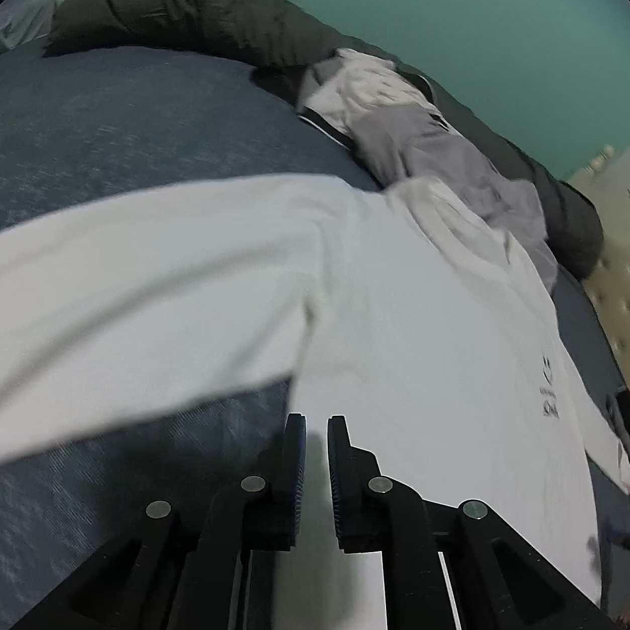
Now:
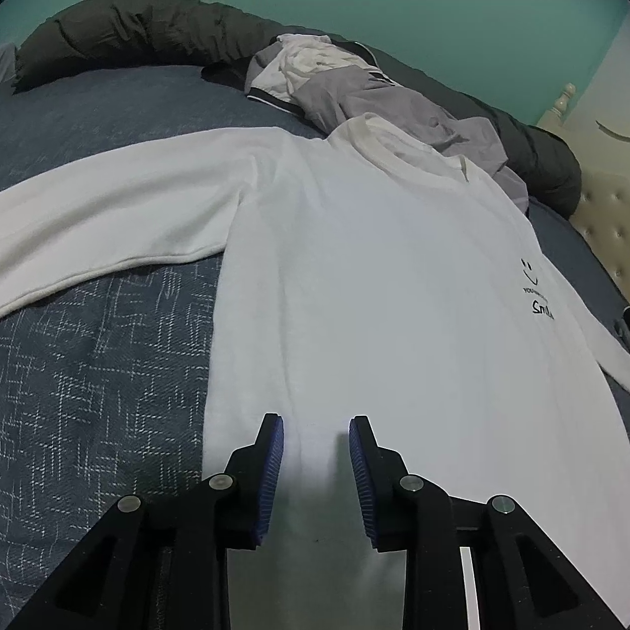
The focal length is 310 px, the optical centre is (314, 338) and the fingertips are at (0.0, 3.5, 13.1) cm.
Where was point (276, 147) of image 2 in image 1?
[341, 210]
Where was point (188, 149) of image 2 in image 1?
[247, 204]
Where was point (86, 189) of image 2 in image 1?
[127, 259]
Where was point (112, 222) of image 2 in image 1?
[164, 324]
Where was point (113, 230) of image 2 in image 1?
[166, 337]
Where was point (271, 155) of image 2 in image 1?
[336, 223]
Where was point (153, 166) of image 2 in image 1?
[209, 229]
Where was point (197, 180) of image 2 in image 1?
[256, 259]
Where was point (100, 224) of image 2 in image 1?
[148, 325]
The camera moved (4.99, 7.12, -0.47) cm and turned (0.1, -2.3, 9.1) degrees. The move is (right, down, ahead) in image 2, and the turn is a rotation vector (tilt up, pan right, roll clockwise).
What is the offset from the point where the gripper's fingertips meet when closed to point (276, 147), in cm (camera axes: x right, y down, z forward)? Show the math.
Same point in image 1: (341, 210)
Lens distortion: too large to triangulate
Depth ≈ 25.0 cm
Right of the camera ≈ -3.6 cm
Down from the camera ≈ -18.0 cm
From the fingertips = (right, down, depth) − fingertips = (-3.6, -18.0, 25.0) − (0.0, 3.5, 13.1) = (-3.6, -21.5, 11.9) cm
Would the fingertips close on that exact spot? no
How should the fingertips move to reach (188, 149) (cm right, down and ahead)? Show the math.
Same point in image 1: (247, 204)
Lens distortion: too large to triangulate
Depth ≈ 20.5 cm
Right of the camera ≈ -10.4 cm
Down from the camera ≈ -15.6 cm
From the fingertips = (right, down, depth) − fingertips = (-10.4, -15.6, 20.5) − (0.0, 3.5, 13.1) = (-10.4, -19.1, 7.4) cm
Would the fingertips close on that exact spot? no
